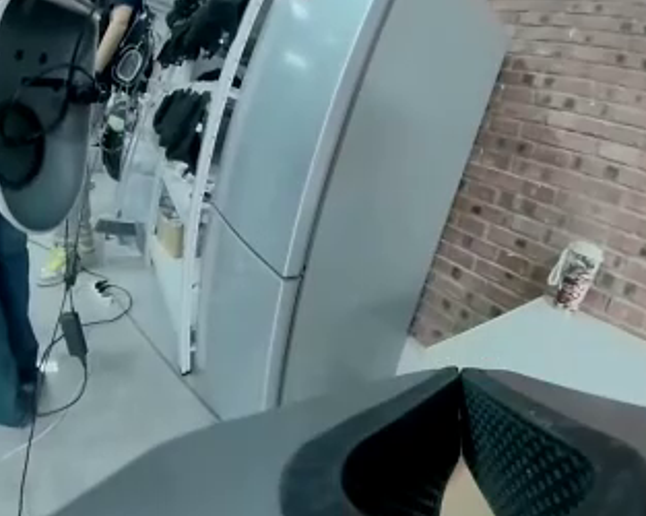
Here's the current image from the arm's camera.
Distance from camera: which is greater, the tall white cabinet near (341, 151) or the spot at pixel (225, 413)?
Farther: the spot at pixel (225, 413)

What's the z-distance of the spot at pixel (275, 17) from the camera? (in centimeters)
75.6 centimeters, roughly.

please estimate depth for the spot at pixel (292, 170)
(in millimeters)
Its depth is about 622 millimeters.

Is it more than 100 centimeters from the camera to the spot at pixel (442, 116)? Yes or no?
no

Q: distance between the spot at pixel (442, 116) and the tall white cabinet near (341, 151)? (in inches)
Straight line: 12.5 inches.

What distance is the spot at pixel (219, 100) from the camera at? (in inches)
Estimated at 35.8 inches.

